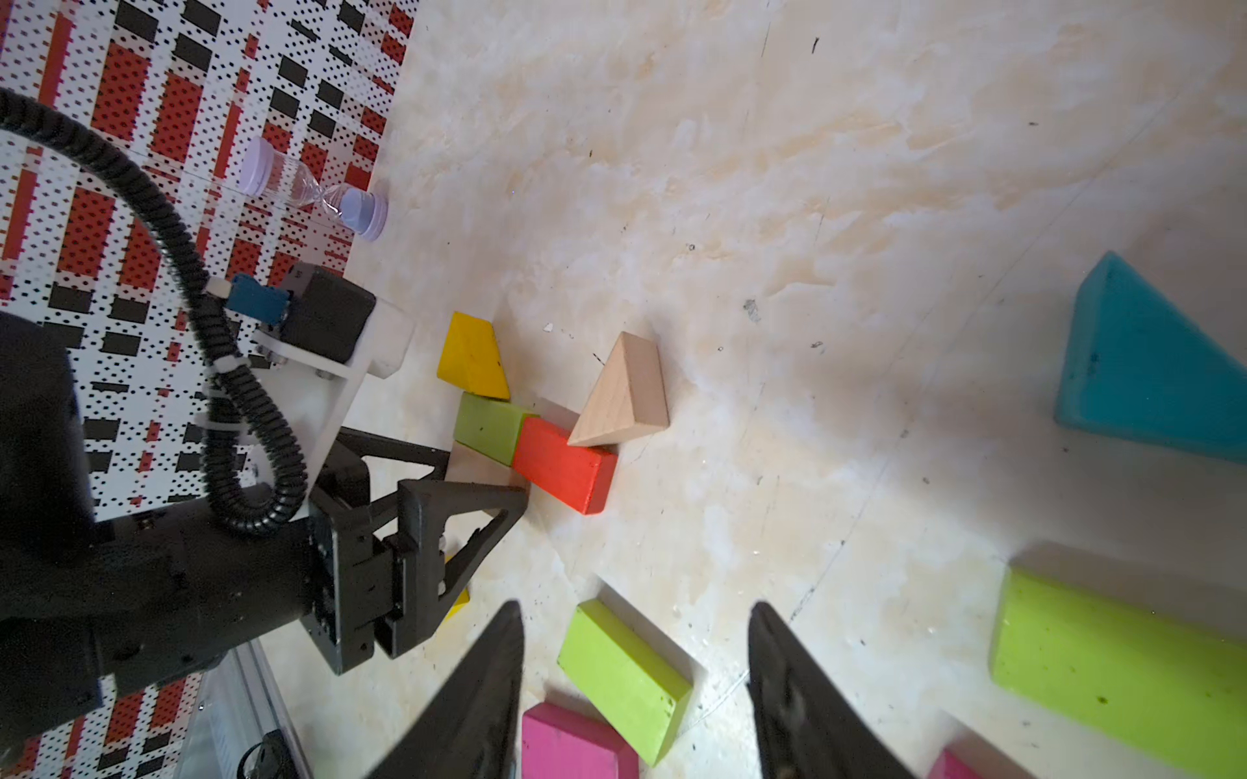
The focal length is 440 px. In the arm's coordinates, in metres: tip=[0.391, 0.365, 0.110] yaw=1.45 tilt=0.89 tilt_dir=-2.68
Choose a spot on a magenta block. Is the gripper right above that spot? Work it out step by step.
Magenta block: pixel (569, 744)
Where the gripper would land: (768, 573)
Error right in the image ~ -0.094 m
Error up in the image ~ -0.076 m
Image right, in the arm's axes = (cos(yaw), sin(yaw)) = (cos(1.45), sin(1.45)) = (0.121, 0.993)
Image up, in the arm's axes = (-sin(yaw), cos(yaw)) = (-0.993, 0.121)
Move = error right * image right + error up * image up = -0.094 * (0.121, 0.993) + (-0.076) * (-0.993, 0.121) = (0.064, -0.103) m
Goal = tip + move = (0.391, 0.365) + (0.064, -0.103) = (0.455, 0.262) m
Length of the move = sqrt(0.064**2 + (-0.103)**2) = 0.121 m
Lined up (within 0.02 m)? 0.121 >= 0.02, so no
